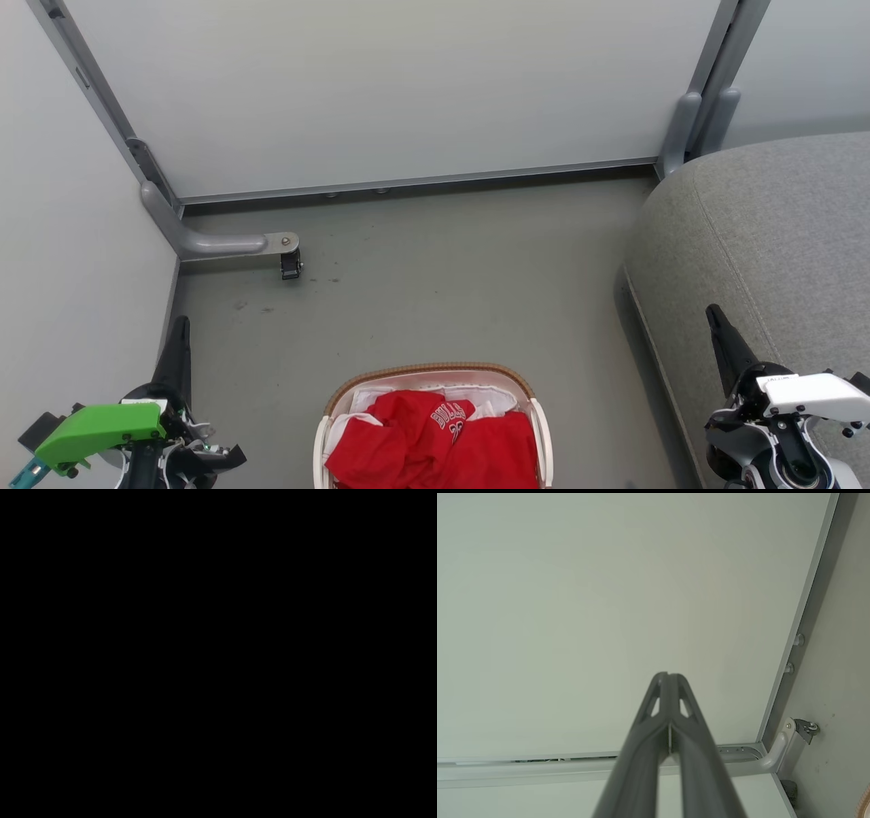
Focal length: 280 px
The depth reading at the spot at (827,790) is 70.4 centimeters.
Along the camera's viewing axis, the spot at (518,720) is 81.3 centimeters out.
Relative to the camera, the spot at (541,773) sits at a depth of 82.6 centimeters.
